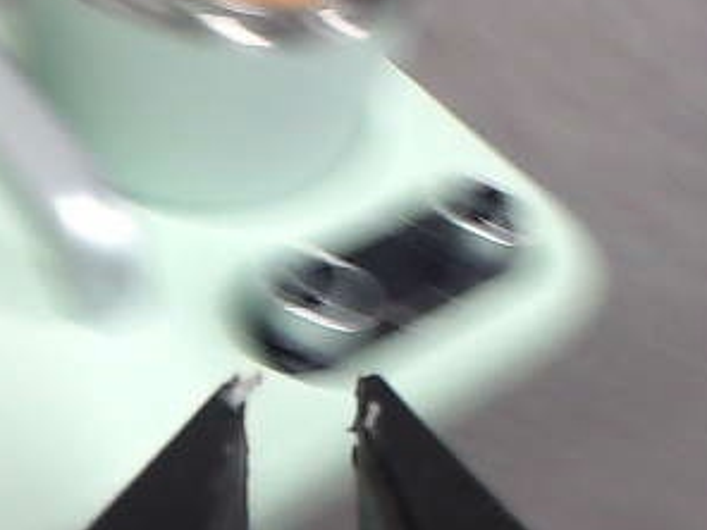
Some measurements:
Comparing how far the spot at pixel <552, 290> and the small steamer seen at <216, 70> are from the camera, the nearer is the small steamer seen at <216, 70>.
The 3D distance between the small steamer seen at <216, 70> and the spot at pixel <247, 244> comes to 7.4 centimetres.
Straight-line distance, the spot at pixel <352, 337> to the spot at pixel <15, 87>: 13.6 centimetres.
The z-distance from the camera to the spot at pixel <464, 94> is 58.7 centimetres.
The spot at pixel <352, 337> sits 36.4 centimetres from the camera.
In terms of distance to the camera, between the spot at pixel <486, 368> and the spot at pixel <168, 421> the larger belongs to the spot at pixel <486, 368>.
